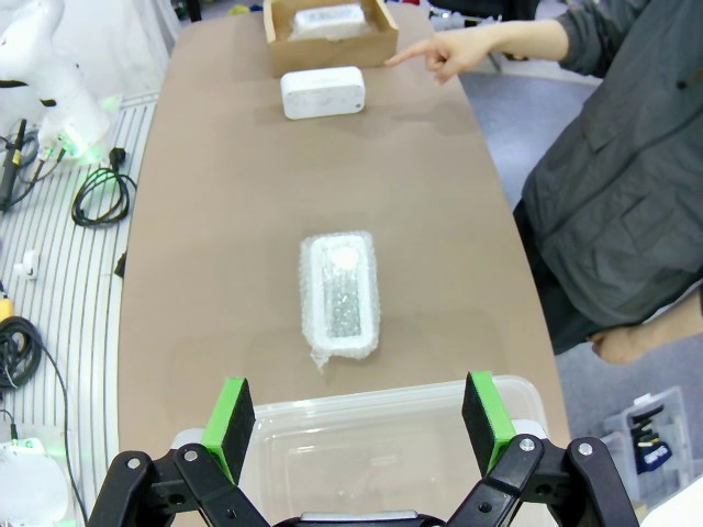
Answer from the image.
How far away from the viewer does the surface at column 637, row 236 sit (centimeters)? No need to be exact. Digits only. 48
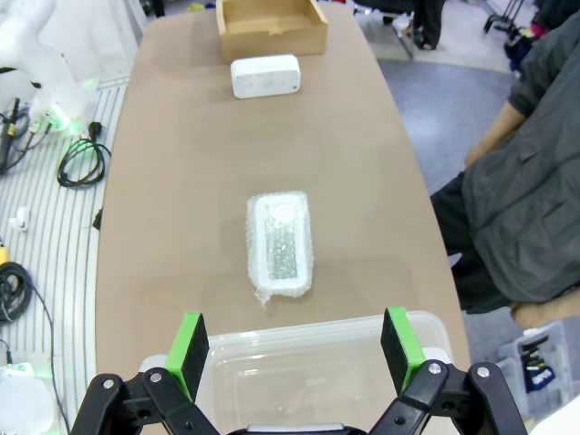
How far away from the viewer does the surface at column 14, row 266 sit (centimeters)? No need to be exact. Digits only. 59
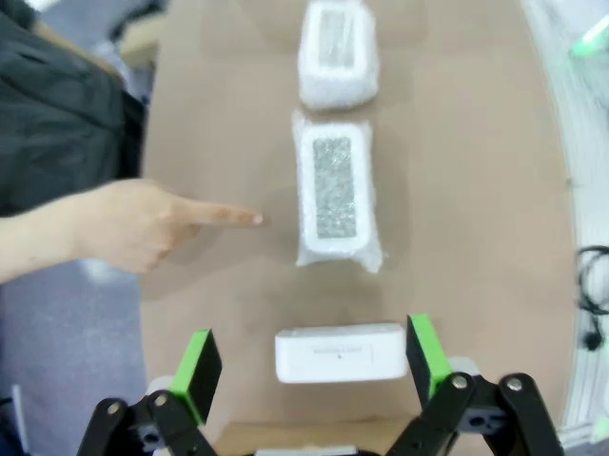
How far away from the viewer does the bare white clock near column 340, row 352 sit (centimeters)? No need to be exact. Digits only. 33
